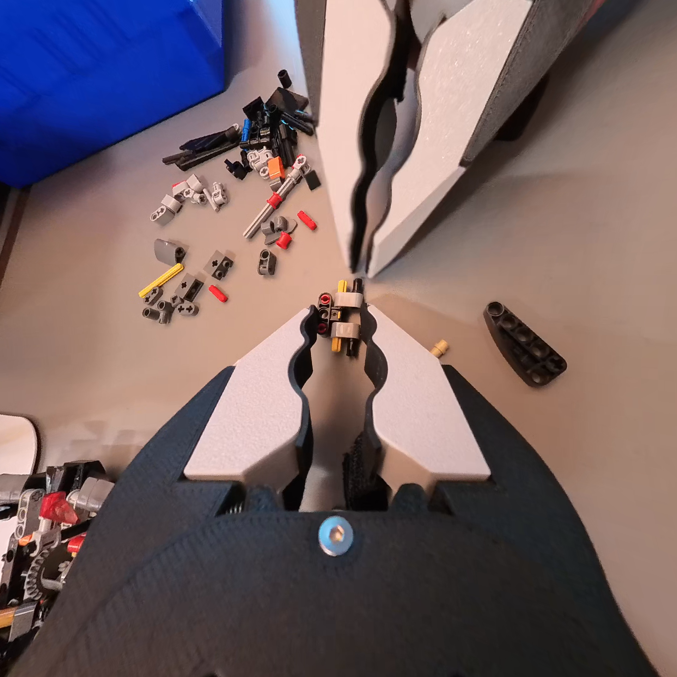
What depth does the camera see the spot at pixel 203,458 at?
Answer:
6.6 centimetres
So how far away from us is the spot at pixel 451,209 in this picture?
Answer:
15.1 centimetres
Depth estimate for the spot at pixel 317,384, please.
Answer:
15.4 centimetres
